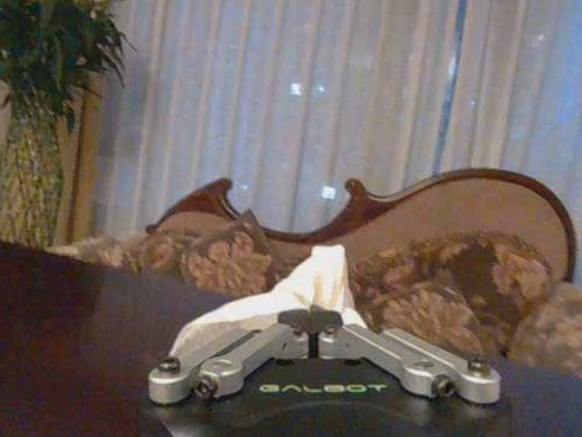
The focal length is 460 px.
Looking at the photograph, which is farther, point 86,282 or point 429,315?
point 429,315

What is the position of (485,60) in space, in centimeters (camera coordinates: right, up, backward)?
(96.4, 78.2, -228.6)

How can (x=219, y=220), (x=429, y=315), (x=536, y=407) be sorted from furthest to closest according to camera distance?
(x=219, y=220)
(x=429, y=315)
(x=536, y=407)

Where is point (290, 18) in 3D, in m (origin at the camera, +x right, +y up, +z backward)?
(-0.004, 1.105, -2.531)

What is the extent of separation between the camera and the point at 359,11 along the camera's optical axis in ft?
7.938

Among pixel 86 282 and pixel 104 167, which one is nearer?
pixel 86 282

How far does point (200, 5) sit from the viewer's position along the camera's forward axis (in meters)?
2.677

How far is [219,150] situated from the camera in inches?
107.01

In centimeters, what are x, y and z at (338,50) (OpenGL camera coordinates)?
(25.6, 90.2, -247.0)

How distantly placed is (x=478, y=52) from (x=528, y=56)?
22.8 centimetres

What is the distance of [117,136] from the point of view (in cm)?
288.0

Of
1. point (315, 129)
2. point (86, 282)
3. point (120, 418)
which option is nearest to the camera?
point (120, 418)

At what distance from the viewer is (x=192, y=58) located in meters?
2.718

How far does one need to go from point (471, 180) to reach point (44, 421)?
65.51 inches

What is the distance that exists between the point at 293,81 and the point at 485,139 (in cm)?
105.2

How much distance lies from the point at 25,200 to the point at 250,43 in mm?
1457

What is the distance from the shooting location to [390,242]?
1749 mm

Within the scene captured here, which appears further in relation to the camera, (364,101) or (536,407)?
(364,101)

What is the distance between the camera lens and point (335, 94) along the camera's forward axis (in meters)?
2.499

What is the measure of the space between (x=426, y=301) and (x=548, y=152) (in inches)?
51.12

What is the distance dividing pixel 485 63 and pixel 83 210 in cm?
246.6

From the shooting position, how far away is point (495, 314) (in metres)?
1.425

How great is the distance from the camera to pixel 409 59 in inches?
93.18
